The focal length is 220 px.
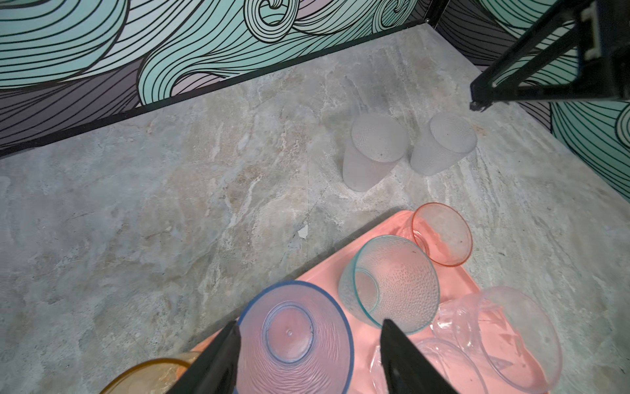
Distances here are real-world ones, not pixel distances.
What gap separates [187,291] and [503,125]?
65.0cm

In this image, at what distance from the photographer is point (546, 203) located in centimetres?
39.7

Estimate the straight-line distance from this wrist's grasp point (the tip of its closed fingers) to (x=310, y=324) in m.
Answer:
0.07

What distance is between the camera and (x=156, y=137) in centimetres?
37.1

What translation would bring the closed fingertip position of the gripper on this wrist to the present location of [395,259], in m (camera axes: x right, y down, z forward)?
(0.080, 0.001, 0.113)

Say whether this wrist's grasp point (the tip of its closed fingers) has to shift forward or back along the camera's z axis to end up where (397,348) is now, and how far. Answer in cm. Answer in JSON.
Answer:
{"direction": "back", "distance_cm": 1.8}

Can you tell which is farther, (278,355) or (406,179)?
(406,179)

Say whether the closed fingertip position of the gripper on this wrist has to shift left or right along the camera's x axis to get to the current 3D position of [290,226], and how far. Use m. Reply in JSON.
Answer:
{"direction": "left", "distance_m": 0.032}

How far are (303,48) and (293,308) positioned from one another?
52.9cm

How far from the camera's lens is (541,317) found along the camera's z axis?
226 mm

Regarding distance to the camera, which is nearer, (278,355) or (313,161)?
(278,355)

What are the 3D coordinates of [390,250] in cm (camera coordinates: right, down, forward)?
(7.6, 4.5, 21.0)

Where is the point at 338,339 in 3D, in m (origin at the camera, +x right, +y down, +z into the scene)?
(0.020, 0.092, 0.156)

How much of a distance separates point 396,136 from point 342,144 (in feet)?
0.41

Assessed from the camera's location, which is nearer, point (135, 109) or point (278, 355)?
point (278, 355)

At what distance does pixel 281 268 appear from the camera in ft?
1.01

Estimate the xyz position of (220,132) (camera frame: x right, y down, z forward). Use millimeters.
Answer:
(-159, -111, 388)

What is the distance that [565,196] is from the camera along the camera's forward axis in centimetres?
40.7

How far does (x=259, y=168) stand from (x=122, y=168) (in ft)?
0.69

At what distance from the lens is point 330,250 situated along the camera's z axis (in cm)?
32.6

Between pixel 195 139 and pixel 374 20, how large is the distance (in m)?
0.52

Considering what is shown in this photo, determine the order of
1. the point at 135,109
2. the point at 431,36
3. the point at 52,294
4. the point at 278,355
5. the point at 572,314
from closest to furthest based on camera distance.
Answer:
the point at 278,355 < the point at 52,294 < the point at 572,314 < the point at 135,109 < the point at 431,36

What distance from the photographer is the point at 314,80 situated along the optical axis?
46.3 centimetres

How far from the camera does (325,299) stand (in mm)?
162

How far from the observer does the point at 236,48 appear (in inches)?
17.06

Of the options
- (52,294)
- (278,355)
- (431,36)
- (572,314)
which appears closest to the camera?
(278,355)

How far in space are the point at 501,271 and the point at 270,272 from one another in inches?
13.83
